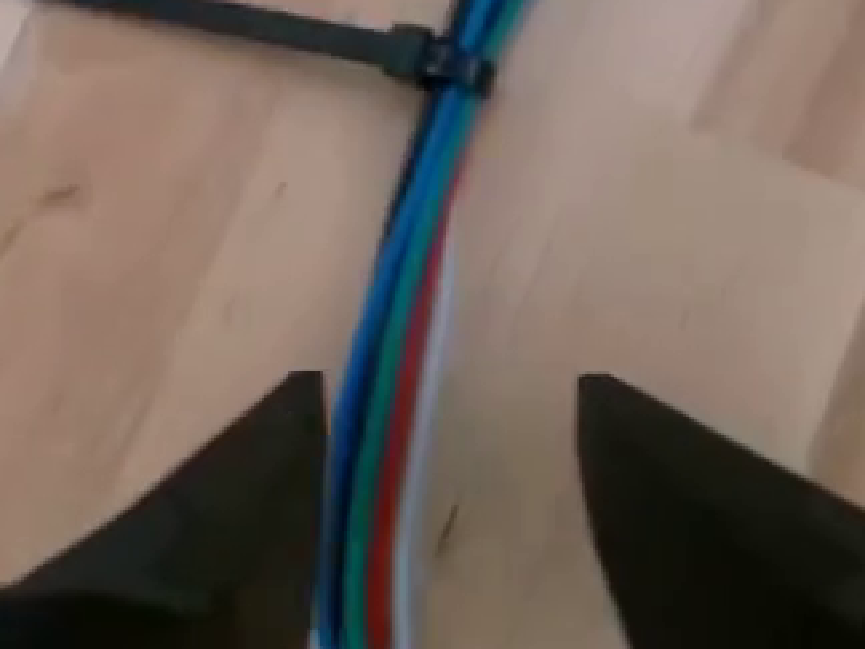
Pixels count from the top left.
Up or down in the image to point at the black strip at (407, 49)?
up
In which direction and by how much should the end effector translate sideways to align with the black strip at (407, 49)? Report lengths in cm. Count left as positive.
+0.7
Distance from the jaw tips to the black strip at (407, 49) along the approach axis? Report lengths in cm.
3.0
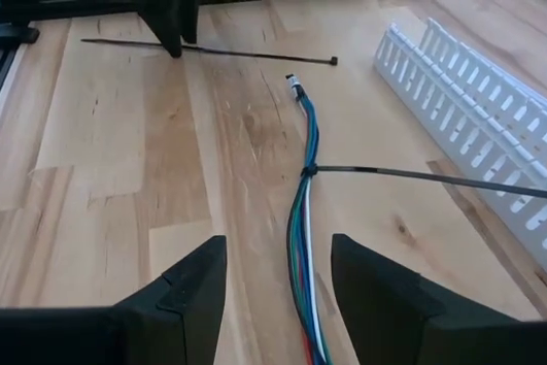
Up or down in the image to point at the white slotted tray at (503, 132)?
up
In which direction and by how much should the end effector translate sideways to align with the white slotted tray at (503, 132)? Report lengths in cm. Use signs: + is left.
-16.2
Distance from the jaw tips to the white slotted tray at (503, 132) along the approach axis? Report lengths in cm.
12.7
